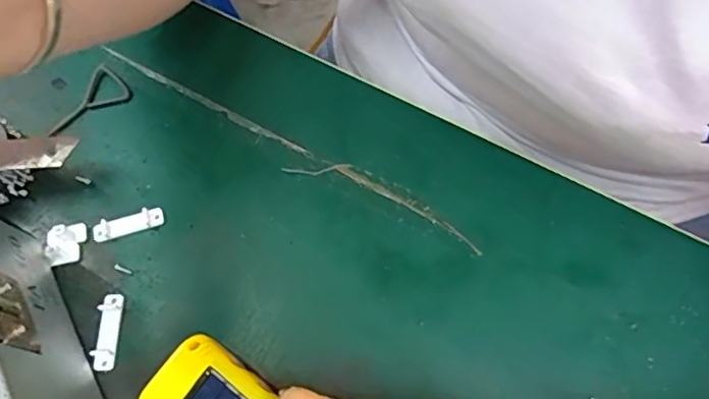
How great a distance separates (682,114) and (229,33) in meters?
0.252

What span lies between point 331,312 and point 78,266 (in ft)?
0.447

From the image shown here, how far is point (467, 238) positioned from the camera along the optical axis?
29.3 centimetres

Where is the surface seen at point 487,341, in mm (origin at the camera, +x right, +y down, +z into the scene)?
(63, 68, 272)

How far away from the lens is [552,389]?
0.859 ft

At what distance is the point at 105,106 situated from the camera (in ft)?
1.115

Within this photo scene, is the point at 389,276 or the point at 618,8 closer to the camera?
the point at 618,8

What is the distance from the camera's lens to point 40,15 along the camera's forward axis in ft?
0.716

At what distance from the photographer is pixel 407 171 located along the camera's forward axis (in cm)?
30.7

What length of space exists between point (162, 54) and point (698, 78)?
0.945ft

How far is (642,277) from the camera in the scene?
280 millimetres

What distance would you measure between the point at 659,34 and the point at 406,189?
0.145m

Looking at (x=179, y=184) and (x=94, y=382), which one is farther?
(x=179, y=184)

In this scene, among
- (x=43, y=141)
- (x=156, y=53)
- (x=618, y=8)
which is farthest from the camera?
(x=156, y=53)

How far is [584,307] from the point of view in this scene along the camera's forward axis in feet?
0.903

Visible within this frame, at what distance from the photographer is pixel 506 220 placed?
0.968 ft

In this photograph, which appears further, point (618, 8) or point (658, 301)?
point (658, 301)

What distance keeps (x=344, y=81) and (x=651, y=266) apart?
19.1 cm

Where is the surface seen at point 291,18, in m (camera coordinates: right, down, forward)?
(-0.141, -0.407, 1.285)

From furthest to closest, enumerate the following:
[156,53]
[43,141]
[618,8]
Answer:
1. [156,53]
2. [43,141]
3. [618,8]

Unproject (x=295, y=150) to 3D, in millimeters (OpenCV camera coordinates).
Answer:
(-33, -28, 322)

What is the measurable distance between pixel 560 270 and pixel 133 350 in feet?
0.701

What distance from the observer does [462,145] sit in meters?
0.308
